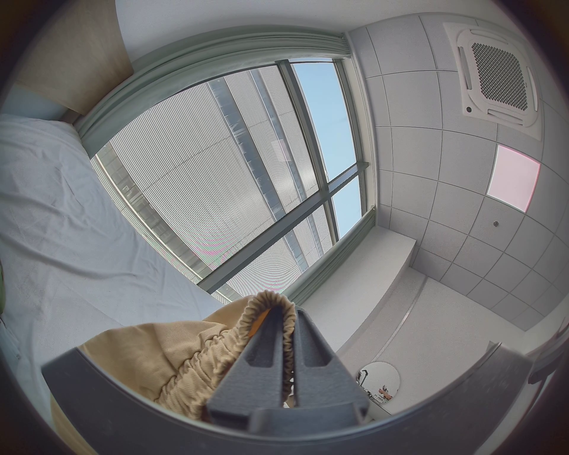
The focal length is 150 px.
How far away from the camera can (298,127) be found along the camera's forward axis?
1365 millimetres

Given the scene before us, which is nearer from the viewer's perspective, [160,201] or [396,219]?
[160,201]

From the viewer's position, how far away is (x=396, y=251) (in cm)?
209.5

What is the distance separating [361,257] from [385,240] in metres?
0.554

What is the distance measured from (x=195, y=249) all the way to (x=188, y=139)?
33.79 inches

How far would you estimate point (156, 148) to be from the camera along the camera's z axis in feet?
2.497

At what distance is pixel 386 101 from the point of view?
122.3 centimetres

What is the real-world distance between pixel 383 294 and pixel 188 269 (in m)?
2.276

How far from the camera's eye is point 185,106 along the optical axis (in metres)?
0.763

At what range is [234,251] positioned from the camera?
4.670ft

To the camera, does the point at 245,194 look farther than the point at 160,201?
Yes

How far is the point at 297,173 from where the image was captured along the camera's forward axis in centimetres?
155.4

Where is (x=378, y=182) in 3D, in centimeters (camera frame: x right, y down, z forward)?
(143.5, -68.9, 206.2)

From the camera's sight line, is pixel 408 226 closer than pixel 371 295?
No

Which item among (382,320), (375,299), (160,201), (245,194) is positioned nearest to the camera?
(160,201)

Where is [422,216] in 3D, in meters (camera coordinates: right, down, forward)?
(1.967, -0.164, 1.728)

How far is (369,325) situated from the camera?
2.001m

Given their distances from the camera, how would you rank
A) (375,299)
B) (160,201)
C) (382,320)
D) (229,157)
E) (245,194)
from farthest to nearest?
(382,320) → (375,299) → (245,194) → (229,157) → (160,201)

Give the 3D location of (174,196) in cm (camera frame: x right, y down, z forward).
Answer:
(-78.7, -22.7, 94.7)

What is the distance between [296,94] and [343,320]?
8.260ft

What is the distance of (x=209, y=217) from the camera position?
116.9 cm

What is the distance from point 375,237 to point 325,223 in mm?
1153

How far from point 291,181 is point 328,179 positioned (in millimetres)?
588
